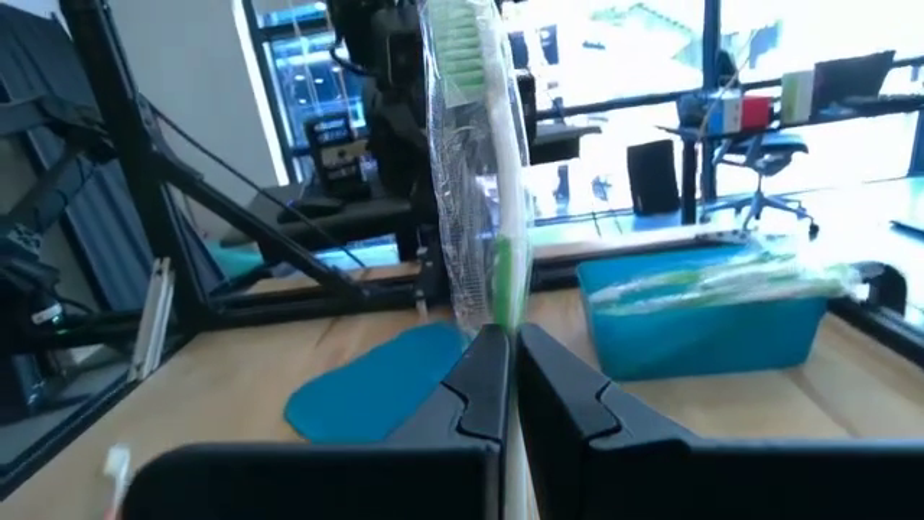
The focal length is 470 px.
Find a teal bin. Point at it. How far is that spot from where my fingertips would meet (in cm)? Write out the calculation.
Where the fingertips would meet: pixel (517, 340), depth ≈ 10.9 cm
Teal bin: pixel (745, 337), depth ≈ 37.3 cm
Forward = object depth - fingertip depth = 37.3 - 10.9 = 26.4 cm
Right of the fingertips ≈ 20.8 cm
Down from the fingertips ≈ 4.3 cm
Straight-line distance = √(forward² + right² + down²) = √(26.4² + 20.8² + 4.3²) = 33.9 cm
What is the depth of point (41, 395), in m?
2.170
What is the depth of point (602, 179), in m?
3.530
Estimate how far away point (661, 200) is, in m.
3.310
